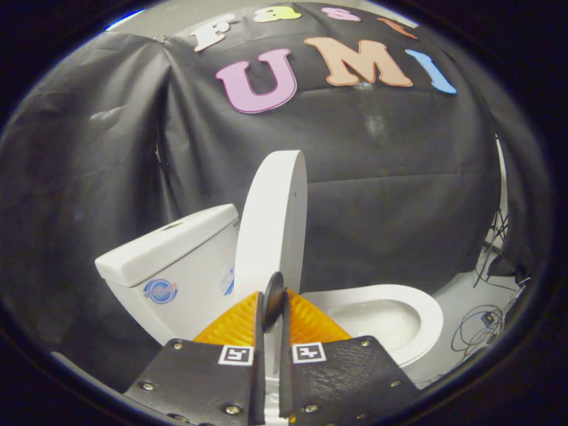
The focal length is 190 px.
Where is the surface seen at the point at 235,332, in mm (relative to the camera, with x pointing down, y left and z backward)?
(73, 25, -82)

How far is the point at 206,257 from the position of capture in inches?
11.98

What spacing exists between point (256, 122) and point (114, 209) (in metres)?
0.584

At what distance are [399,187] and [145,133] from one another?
0.909 meters

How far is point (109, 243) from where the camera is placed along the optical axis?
0.379 m

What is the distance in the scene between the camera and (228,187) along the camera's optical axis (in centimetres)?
71.4

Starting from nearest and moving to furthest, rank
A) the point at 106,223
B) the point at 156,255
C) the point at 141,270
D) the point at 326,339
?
the point at 326,339, the point at 141,270, the point at 156,255, the point at 106,223

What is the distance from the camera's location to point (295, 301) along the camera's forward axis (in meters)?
0.120

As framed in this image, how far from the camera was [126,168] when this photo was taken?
437 millimetres

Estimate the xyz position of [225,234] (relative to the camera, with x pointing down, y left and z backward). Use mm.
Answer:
(50, 121, -387)

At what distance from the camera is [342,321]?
0.418 metres

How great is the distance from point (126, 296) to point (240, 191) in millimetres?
587

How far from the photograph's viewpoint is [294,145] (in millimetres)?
635

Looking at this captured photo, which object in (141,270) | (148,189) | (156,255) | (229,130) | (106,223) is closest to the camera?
(141,270)

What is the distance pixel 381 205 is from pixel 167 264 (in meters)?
0.647

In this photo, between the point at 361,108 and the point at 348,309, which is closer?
the point at 348,309

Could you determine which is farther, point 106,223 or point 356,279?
point 356,279

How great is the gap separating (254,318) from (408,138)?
734mm

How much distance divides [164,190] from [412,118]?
93.1 centimetres

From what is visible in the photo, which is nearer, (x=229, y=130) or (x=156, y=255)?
(x=156, y=255)

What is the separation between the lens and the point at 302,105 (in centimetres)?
58.7

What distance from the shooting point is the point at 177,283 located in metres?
0.224

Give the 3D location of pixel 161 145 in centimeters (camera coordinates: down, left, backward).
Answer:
(-29.6, 45.1, -58.2)
